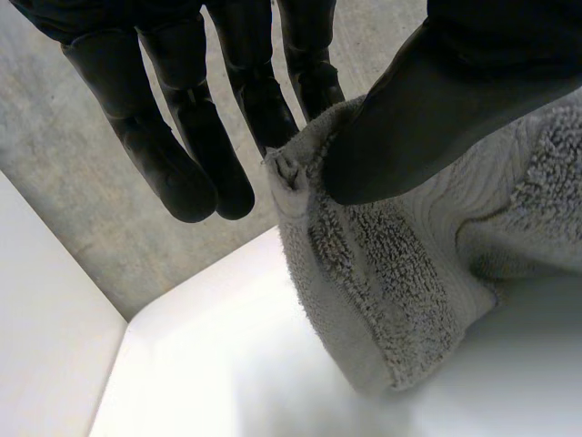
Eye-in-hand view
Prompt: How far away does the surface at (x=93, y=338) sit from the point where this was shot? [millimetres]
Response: 488 mm

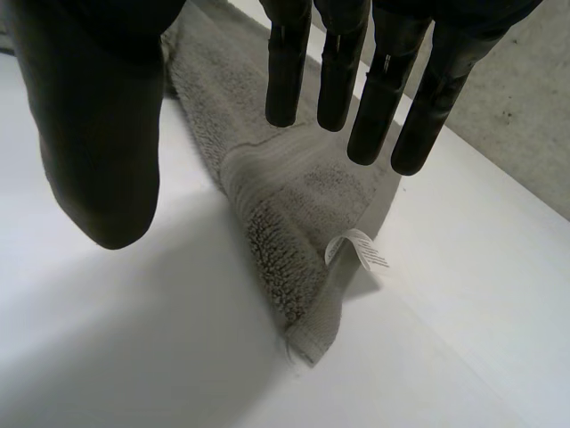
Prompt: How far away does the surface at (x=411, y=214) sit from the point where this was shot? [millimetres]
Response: 321 mm

